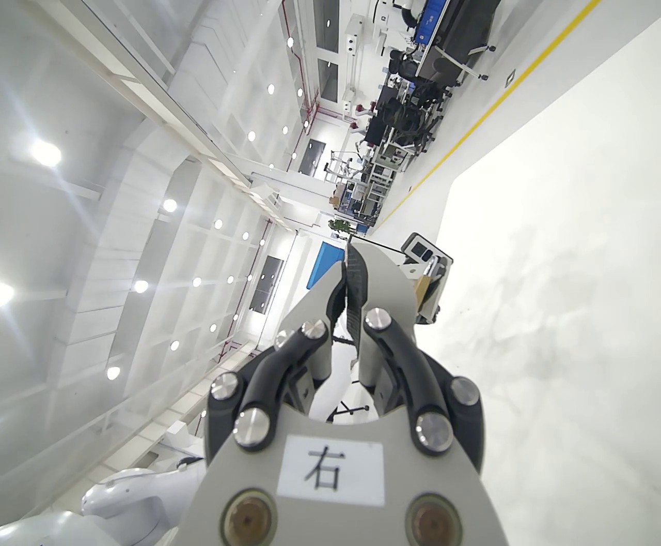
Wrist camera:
Is pixel (511,44) further back in the scene than pixel (206,177)? Yes or no? no
Pixel (151,206) — depth? 10.7 ft
Which one is more distant from the lens: pixel (274,155) or pixel (572,39)? pixel (274,155)
Which has the larger depth value, pixel (481,373) or pixel (266,306)? pixel (266,306)
Based on this photo, what's the distance between pixel (572,39) and pixel (274,155)? 18.0 ft
